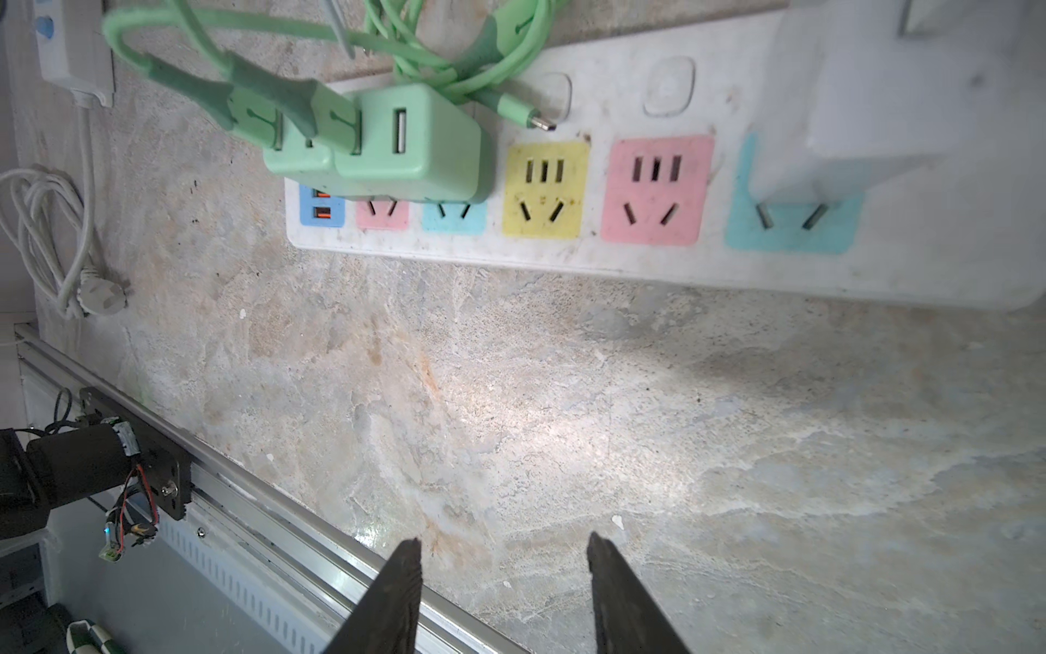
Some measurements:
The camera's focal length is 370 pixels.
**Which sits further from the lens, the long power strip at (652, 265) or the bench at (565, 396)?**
the bench

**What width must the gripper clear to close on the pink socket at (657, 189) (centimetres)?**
3.4 cm

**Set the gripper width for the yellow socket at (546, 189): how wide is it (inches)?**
1.3 in

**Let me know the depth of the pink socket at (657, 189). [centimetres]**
13.1 cm

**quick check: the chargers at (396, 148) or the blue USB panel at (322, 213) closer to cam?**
the chargers

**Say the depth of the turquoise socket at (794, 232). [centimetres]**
11.6 cm

